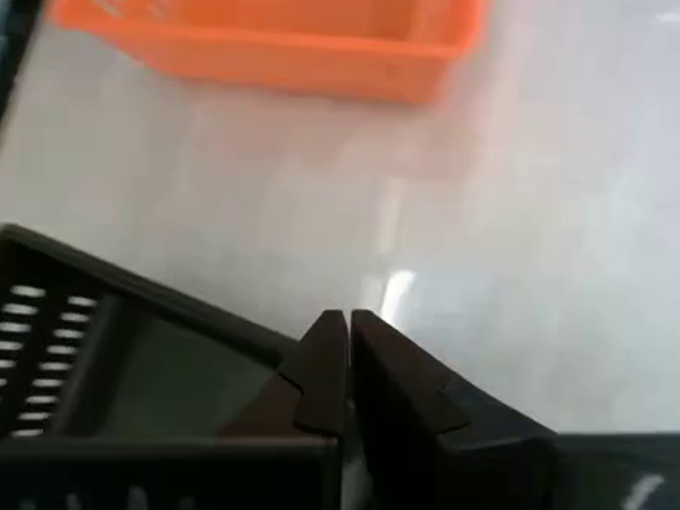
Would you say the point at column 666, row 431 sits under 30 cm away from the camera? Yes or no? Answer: Yes
